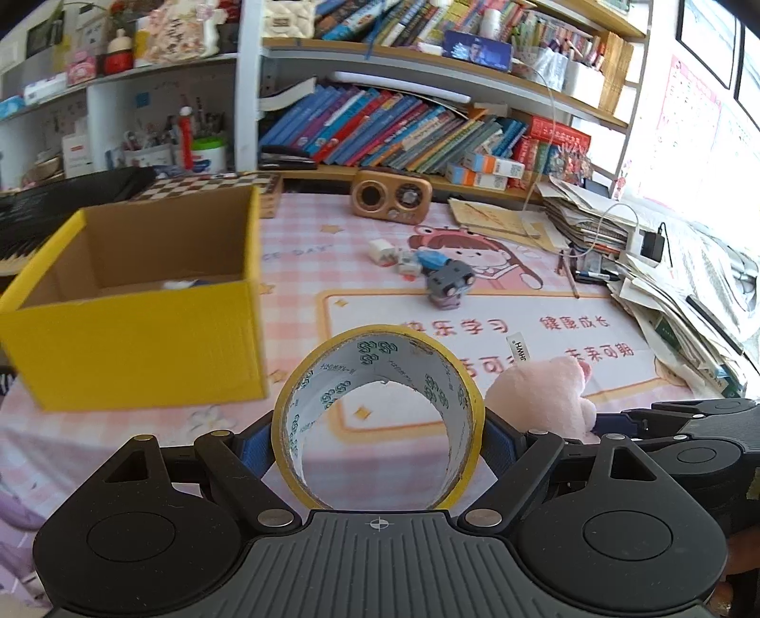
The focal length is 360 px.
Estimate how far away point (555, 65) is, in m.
0.55
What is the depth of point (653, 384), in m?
0.37
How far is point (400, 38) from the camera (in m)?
0.57
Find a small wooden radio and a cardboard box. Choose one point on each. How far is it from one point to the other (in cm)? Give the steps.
Small wooden radio: pixel (384, 194), depth ≈ 58.0 cm
Cardboard box: pixel (93, 333), depth ≈ 19.1 cm
Difference in the image plane ≈ 31.4 cm
Depth difference = 58.0 - 19.1 = 38.9 cm
Total distance = √(difference in the image plane² + depth difference²) = √(31.4² + 38.9²) = 50.0 cm
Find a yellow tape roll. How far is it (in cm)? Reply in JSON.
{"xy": [378, 352], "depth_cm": 15.3}
